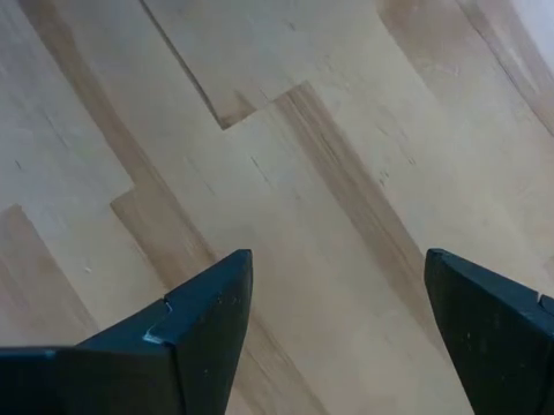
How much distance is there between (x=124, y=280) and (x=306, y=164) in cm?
9.1

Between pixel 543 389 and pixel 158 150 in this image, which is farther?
pixel 158 150

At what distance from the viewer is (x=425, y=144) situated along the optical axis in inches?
6.44

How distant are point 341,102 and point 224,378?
12.4 cm

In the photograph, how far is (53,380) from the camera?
0.037m

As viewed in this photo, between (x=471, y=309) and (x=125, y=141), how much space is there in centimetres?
14.7

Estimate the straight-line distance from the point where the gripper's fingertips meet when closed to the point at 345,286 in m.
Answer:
0.057

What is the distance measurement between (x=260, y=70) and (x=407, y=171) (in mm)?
79

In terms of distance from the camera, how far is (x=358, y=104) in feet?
0.542

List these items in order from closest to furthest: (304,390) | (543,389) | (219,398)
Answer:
(543,389), (219,398), (304,390)

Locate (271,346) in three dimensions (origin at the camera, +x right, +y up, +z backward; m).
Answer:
(-0.002, -0.059, -0.160)

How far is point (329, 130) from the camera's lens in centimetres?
16.5

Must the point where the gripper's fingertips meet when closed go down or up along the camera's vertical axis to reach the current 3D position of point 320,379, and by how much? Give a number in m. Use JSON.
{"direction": "down", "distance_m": 0.055}

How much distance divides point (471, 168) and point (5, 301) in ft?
0.677

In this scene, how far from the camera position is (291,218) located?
0.535 feet

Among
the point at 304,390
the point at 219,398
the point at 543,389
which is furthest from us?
the point at 304,390

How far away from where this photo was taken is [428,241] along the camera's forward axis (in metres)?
0.161

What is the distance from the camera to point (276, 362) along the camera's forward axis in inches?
6.30

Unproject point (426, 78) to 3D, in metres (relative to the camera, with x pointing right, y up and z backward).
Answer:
(0.068, 0.059, -0.165)

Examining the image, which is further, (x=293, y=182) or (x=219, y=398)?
(x=293, y=182)

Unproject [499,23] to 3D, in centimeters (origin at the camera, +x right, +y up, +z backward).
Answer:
(10.4, 8.6, -16.6)

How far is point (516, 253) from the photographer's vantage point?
6.31 inches

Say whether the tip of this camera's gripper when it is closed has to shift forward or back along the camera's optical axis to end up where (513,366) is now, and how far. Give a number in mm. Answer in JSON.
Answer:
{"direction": "back", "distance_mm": 43}

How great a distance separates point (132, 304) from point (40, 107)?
92 millimetres

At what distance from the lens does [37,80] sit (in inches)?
6.63

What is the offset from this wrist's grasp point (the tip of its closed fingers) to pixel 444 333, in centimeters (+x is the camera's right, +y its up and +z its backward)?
(2.2, -1.4, 1.6)

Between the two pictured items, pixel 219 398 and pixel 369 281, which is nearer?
pixel 219 398
